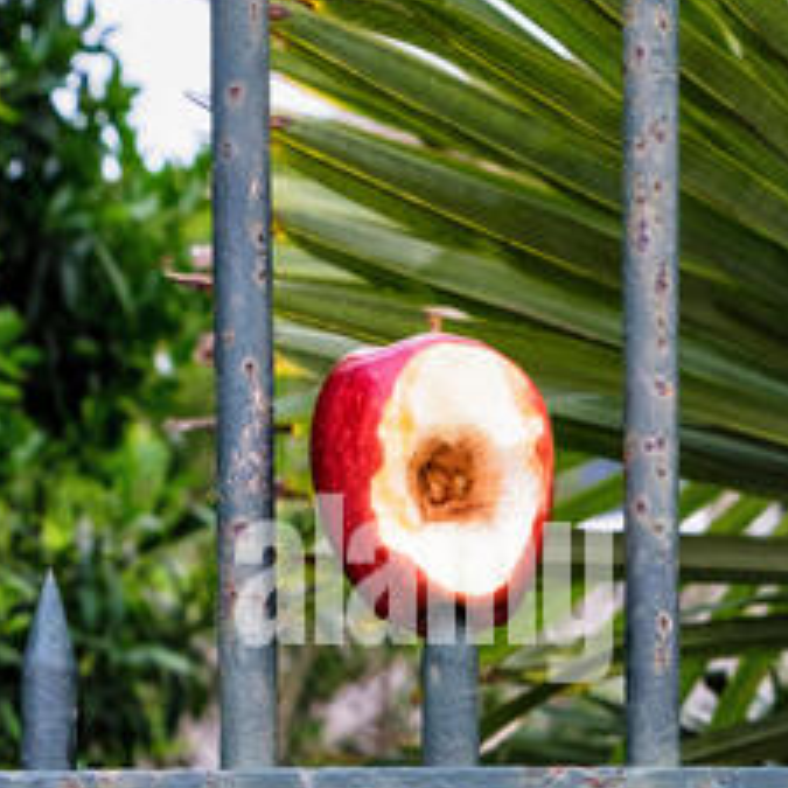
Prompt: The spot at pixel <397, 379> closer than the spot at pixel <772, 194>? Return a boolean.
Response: True

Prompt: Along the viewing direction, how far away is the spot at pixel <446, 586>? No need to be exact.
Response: Approx. 0.90 m

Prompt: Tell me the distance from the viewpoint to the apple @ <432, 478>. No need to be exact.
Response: Approx. 0.91 m

